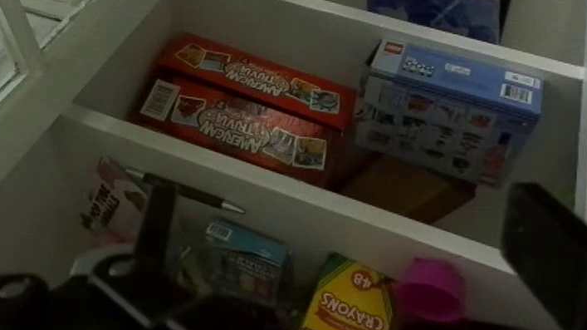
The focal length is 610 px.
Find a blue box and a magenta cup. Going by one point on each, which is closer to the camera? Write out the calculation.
Blue box: at (448, 109), depth ≈ 71.2 cm
Magenta cup: at (430, 288), depth ≈ 52.5 cm
Depths: 52.5 < 71.2
Answer: magenta cup
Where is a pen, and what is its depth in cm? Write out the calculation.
Position in the image: (194, 194)
Edges: (126, 170), (244, 212)
Size in pixels = √((244 − 126)² + (212 − 170)²) = 125 px
True size ≈ 13.2 cm
Distance = focal length × true size ÷ size in pixels = 610 × 13.2 ÷ 125 = 64.4 cm
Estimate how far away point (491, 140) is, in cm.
71.6
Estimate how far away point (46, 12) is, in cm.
68.6
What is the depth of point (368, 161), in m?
0.836
